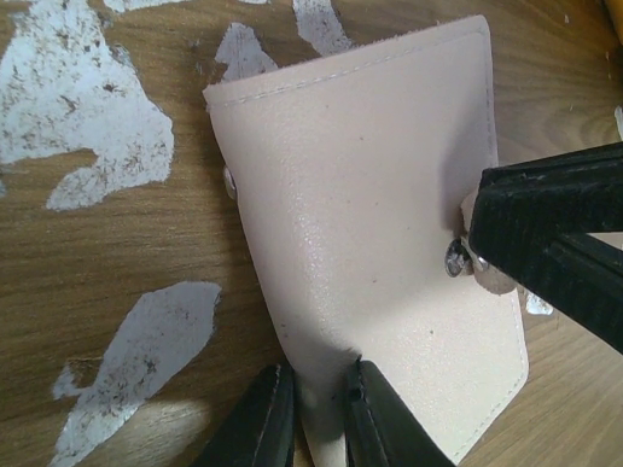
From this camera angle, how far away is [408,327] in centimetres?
10.3

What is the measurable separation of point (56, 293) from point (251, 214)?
32mm

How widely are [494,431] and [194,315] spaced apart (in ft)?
0.42

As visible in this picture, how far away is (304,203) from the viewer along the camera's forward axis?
0.263 ft

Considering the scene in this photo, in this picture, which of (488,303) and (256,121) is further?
(488,303)

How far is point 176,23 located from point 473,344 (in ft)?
0.34

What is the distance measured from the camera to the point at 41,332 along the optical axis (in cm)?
6.9

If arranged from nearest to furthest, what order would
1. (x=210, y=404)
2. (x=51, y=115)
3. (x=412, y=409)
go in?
(x=51, y=115)
(x=210, y=404)
(x=412, y=409)

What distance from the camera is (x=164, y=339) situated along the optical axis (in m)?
0.08

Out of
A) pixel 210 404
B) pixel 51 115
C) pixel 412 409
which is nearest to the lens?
pixel 51 115

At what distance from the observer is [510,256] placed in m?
0.10

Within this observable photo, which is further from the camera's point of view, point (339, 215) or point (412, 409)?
point (412, 409)

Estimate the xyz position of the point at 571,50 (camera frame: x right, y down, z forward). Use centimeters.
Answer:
(10.5, -7.4, 18.8)

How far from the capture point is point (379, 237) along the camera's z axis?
0.09 metres

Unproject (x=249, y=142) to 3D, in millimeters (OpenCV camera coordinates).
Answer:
(-10, -14, 75)

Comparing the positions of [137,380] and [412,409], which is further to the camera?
[412,409]

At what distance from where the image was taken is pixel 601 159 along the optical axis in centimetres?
8.7

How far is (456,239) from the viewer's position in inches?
4.36

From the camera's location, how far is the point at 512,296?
0.14 meters

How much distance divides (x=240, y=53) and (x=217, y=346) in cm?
5.5

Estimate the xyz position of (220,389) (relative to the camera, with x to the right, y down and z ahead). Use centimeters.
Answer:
(-1.7, 2.9, 9.0)

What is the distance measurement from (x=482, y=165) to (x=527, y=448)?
0.13 meters
